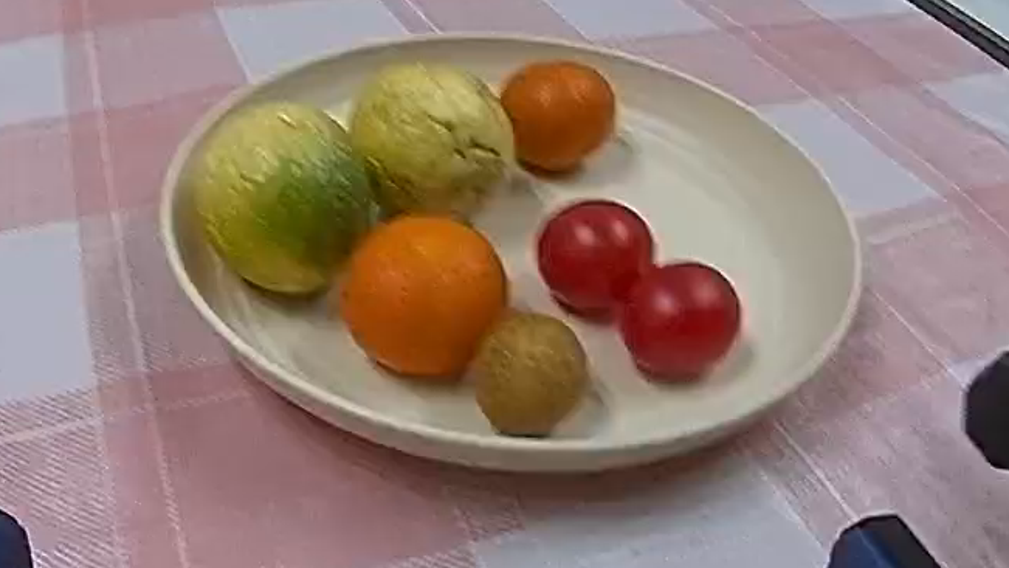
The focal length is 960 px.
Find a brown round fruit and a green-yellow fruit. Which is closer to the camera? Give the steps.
Brown round fruit: at (532, 367), depth ≈ 21.0 cm
Green-yellow fruit: at (282, 199), depth ≈ 23.6 cm
Compare the depths: 21.0 < 23.6
Answer: brown round fruit
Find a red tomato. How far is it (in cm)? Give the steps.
Pixel: (592, 249)
Edge pixels: (551, 294), (632, 213)
Span in the image = √((632 − 551)² + (294 − 213)²) = 115 px
Physical span ≈ 3.0 cm
Depth = focal length × physical span ÷ span in the image = 960 × 3.0 ÷ 115 = 25.0 cm
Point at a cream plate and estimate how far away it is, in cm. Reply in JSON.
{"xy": [723, 185], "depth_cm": 30.8}
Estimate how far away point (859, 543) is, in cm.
10.1
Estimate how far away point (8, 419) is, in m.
0.221
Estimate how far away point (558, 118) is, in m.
0.300
